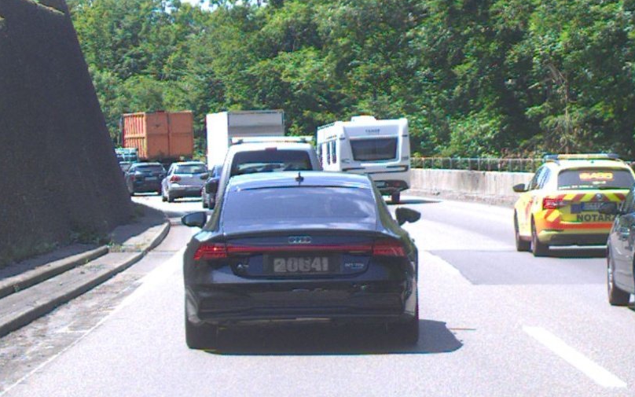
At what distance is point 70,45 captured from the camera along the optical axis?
2128 inches

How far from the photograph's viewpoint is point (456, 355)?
2100 centimetres

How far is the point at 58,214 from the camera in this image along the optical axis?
40.1 m

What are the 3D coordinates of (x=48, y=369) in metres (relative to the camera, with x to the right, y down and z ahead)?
(-2.03, 1.28, 20.29)

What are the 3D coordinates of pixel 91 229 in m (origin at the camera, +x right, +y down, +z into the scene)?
(-3.69, 0.51, 43.98)

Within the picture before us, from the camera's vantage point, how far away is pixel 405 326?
20.4 metres

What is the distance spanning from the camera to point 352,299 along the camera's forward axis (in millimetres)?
20314

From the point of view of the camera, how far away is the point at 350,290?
20316mm

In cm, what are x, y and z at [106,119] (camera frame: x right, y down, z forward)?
(-443, -165, 5665)

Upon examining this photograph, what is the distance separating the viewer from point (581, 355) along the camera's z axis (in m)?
20.8

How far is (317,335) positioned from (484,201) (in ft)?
194

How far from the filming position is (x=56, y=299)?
28731mm

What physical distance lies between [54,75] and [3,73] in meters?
7.82

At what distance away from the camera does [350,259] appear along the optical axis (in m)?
20.3
